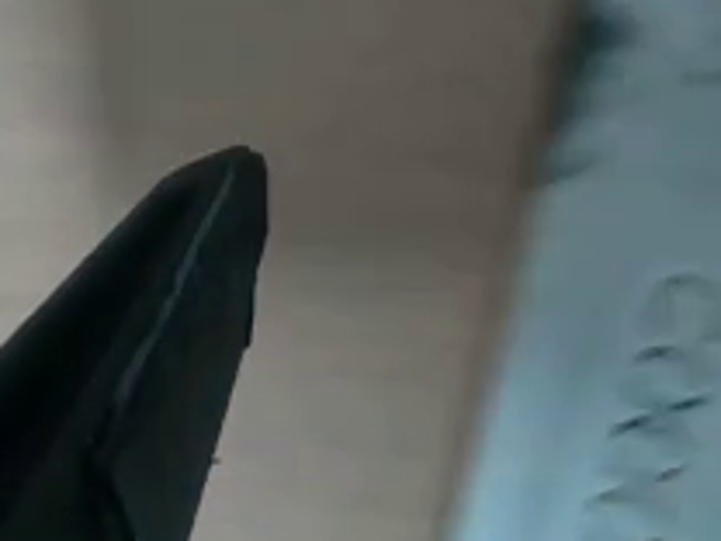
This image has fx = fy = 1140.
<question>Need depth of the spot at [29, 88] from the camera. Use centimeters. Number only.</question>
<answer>13.6</answer>
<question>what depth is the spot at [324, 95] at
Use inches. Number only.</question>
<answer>5.1</answer>
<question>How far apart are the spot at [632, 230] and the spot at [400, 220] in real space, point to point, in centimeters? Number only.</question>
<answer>2.6</answer>
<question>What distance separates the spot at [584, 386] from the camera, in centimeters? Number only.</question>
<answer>12.2</answer>
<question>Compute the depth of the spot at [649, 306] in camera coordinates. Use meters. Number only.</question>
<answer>0.120</answer>
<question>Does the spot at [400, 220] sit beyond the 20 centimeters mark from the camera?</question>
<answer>nope</answer>
